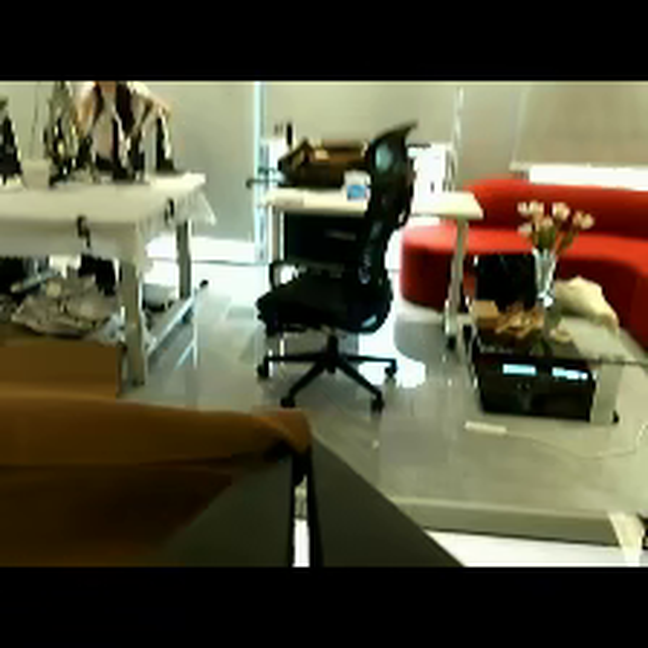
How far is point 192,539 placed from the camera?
109mm

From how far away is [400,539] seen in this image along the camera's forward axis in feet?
0.36

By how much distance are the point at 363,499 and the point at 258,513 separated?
0.068 ft

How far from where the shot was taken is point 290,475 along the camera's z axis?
13.8cm

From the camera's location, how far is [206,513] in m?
0.12

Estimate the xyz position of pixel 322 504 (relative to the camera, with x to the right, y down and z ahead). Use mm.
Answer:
(8, 28, 126)

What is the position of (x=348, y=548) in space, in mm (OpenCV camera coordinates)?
(11, 30, 107)

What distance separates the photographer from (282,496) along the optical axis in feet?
0.42

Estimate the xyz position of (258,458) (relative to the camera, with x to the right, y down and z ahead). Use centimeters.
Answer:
(-0.5, 2.2, 14.8)

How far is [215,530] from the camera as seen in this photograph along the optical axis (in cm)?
11.2

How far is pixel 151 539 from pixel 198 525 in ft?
0.16

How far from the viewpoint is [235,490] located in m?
0.13

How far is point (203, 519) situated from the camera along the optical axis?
117mm

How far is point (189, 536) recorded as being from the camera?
110 millimetres
